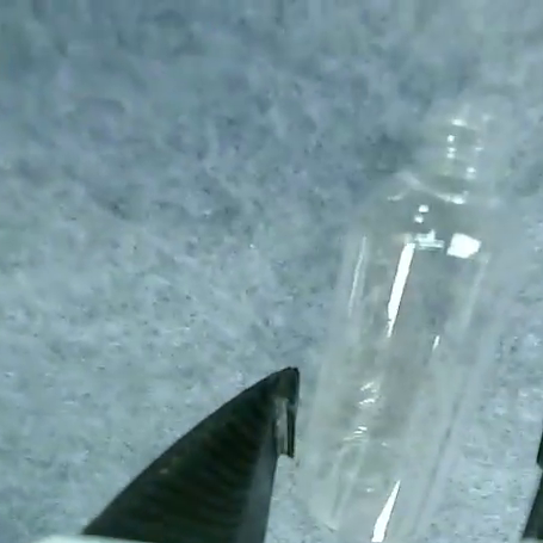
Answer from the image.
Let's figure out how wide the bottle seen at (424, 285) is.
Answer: 49 millimeters.
